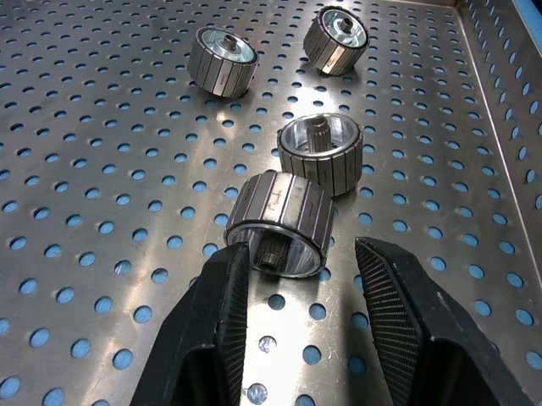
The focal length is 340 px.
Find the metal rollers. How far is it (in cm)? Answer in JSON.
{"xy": [279, 223], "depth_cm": 10.3}
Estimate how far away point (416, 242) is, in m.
0.14
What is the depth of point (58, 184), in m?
0.15
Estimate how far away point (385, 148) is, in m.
0.17
